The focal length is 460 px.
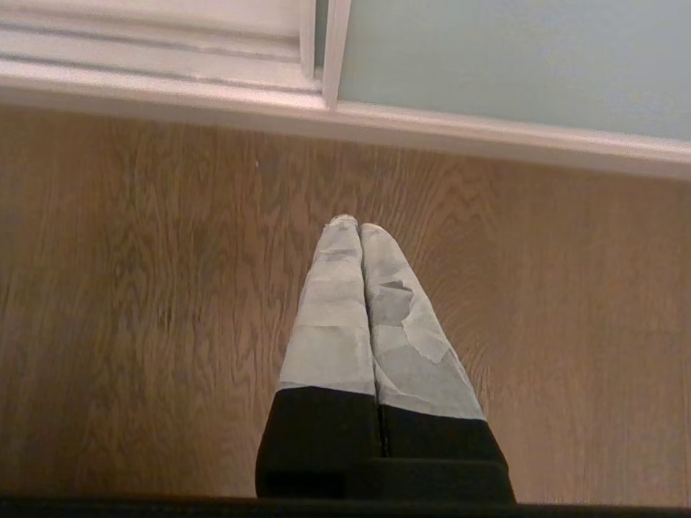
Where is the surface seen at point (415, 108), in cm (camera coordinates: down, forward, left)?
(-18.9, 59.0, -8.7)

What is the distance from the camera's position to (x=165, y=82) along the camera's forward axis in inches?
22.50

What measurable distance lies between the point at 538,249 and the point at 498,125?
0.621ft

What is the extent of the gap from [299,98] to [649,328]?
58.8cm

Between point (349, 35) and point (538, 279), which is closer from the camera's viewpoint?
point (349, 35)

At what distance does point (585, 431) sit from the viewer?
2.160 feet

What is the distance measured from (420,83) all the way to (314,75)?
0.436ft

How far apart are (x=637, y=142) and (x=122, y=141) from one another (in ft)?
2.267

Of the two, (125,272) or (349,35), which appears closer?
(349,35)

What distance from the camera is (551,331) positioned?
667 millimetres

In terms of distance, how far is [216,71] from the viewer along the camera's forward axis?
579mm

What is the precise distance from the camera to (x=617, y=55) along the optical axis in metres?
0.476

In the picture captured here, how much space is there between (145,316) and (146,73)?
315 mm

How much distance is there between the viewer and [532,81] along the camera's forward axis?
1.718 feet

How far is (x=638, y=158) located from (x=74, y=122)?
2.599 feet

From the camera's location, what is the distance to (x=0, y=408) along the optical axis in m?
0.565

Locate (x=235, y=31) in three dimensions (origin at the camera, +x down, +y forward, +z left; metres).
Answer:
(-0.294, 0.587, 0.143)

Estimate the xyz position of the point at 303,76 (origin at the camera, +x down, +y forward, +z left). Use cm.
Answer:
(-23.4, 59.1, 5.5)

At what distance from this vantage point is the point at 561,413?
65.6 centimetres

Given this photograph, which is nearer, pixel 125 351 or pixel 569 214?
pixel 125 351

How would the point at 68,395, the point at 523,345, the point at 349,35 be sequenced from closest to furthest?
the point at 349,35
the point at 68,395
the point at 523,345

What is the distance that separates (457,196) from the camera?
0.669 meters

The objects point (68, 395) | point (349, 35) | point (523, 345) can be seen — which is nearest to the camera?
point (349, 35)
